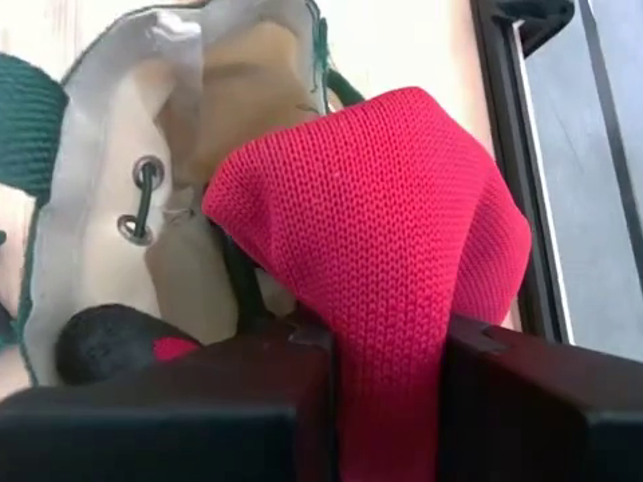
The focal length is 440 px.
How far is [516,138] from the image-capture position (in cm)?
31.3

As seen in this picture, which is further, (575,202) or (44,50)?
(575,202)

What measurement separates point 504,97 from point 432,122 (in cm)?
27.2

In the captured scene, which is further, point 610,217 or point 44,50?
point 610,217

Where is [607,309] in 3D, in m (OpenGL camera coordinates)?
(1.015, -0.245, -1.518)

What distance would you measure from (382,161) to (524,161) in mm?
275

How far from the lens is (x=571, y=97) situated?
171.0cm

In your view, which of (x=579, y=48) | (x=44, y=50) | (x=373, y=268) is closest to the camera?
(x=373, y=268)

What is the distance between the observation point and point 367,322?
0.246ft

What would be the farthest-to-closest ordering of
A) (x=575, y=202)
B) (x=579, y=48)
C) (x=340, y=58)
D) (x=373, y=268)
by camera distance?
1. (x=579, y=48)
2. (x=575, y=202)
3. (x=340, y=58)
4. (x=373, y=268)

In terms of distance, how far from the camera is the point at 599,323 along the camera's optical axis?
4.897ft

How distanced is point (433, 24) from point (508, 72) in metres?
0.067

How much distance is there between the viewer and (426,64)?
0.315 meters

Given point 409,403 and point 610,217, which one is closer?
point 409,403

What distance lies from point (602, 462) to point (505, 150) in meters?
0.309

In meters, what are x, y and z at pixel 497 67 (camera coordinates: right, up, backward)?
(0.131, 0.129, -0.322)

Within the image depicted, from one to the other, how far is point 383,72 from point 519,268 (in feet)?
0.763

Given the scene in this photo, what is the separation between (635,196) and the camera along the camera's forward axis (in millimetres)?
1709

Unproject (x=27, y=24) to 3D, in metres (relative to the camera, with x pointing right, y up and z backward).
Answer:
(-0.155, 0.114, -0.231)

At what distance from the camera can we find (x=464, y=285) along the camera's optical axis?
0.320ft

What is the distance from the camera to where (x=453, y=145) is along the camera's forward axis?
84mm

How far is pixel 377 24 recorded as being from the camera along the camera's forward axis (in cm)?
30.8

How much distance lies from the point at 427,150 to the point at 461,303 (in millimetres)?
38
